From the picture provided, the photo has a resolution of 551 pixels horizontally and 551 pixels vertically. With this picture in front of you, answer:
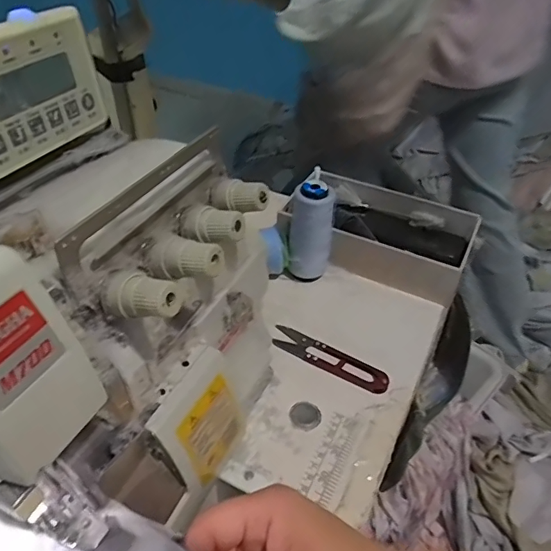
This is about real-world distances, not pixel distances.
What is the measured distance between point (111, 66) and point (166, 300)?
1.547ft

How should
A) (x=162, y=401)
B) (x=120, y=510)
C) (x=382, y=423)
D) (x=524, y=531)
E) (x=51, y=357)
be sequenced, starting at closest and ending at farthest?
(x=51, y=357) < (x=120, y=510) < (x=162, y=401) < (x=382, y=423) < (x=524, y=531)

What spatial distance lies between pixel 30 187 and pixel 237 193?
12.3 cm

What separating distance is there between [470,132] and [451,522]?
83.5 cm

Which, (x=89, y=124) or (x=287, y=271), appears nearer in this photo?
(x=89, y=124)

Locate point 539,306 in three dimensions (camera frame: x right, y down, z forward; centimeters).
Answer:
(68.0, 8.0, 125.1)

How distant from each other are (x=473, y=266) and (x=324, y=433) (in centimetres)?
87.9

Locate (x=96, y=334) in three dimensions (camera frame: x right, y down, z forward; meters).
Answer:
(-0.088, 0.029, 0.236)

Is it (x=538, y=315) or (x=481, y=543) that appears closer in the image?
(x=481, y=543)

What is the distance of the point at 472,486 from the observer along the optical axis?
1.072 meters

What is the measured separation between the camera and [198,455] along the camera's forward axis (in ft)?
1.018

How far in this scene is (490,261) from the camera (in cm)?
113.8

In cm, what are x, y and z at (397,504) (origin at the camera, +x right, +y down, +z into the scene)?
(19.3, 36.1, 76.2)

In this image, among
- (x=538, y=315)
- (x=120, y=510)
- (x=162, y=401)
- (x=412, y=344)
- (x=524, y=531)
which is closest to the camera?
(x=120, y=510)

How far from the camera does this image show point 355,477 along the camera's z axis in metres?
0.375

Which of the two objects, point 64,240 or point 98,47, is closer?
point 64,240

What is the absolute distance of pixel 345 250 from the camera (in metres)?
0.534

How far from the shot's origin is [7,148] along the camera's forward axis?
0.869ft

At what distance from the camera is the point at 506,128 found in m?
1.019

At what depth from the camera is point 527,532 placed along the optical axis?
104.4 centimetres

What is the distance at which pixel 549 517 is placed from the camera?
104.5 centimetres

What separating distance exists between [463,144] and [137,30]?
696mm

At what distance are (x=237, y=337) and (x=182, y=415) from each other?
10.0 cm
